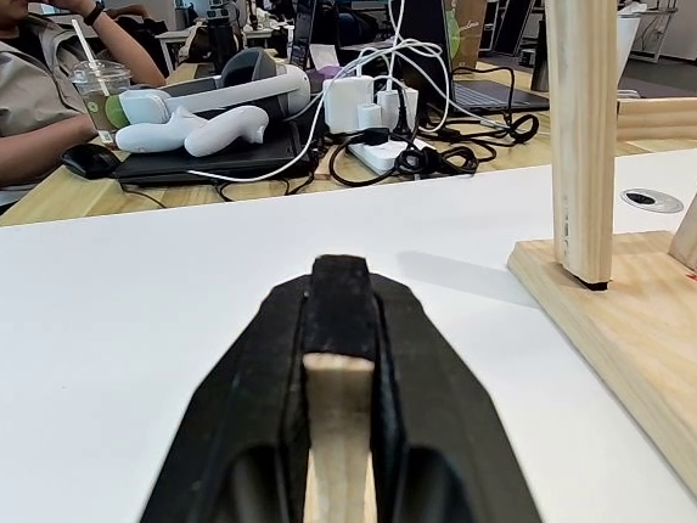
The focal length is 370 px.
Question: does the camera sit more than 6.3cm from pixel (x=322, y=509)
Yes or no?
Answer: yes

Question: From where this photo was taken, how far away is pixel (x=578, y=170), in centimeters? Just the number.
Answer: 22.6

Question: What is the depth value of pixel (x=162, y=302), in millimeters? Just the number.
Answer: 287

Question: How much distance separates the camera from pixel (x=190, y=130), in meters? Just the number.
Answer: 0.502

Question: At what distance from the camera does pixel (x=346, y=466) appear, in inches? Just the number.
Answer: 2.9

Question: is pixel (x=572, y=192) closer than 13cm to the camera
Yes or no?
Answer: no

